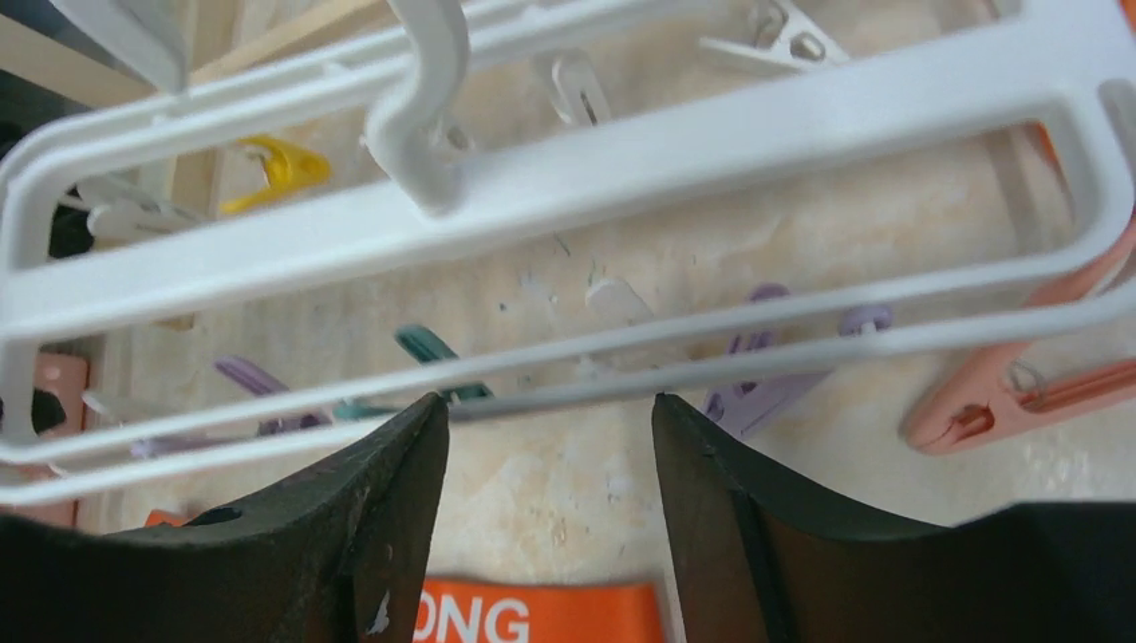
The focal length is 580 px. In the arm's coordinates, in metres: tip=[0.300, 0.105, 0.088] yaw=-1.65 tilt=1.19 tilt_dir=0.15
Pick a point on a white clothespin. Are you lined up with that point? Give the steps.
White clothespin: pixel (791, 46)
Going straight down, the gripper lands at: (553, 405)
Error right in the image: about 0.061 m
Error up in the image: about 0.135 m
Image right, in the arm's axes = (cos(yaw), sin(yaw)) = (cos(-1.65), sin(-1.65)) = (-0.079, -0.997)
Image up, in the arm's axes = (-sin(yaw), cos(yaw)) = (0.997, -0.079)
Move = error right * image right + error up * image up = 0.061 * (-0.079, -0.997) + 0.135 * (0.997, -0.079) = (0.130, -0.071) m
Goal = tip + move = (0.300, 0.105) + (0.130, -0.071) = (0.430, 0.034) m
Length of the move = sqrt(0.130^2 + (-0.071)^2) = 0.148 m
Lined up (within 0.02 m)? 0.148 >= 0.02, so no
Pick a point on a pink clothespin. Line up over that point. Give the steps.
Pink clothespin: pixel (975, 411)
Going straight down, the gripper lands at: (553, 405)
Error right in the image: about 0.098 m
Error up in the image: about 0.001 m
Image right, in the arm's axes = (cos(yaw), sin(yaw)) = (cos(-1.65), sin(-1.65)) = (-0.079, -0.997)
Image up, in the arm's axes = (-sin(yaw), cos(yaw)) = (0.997, -0.079)
Move = error right * image right + error up * image up = 0.098 * (-0.079, -0.997) + 0.001 * (0.997, -0.079) = (-0.007, -0.098) m
Goal = tip + move = (0.300, 0.105) + (-0.007, -0.098) = (0.293, 0.007) m
Length of the move = sqrt((-0.007)^2 + (-0.098)^2) = 0.098 m
Lined up before the move (within 0.02 m)? 0.098 >= 0.02, so no
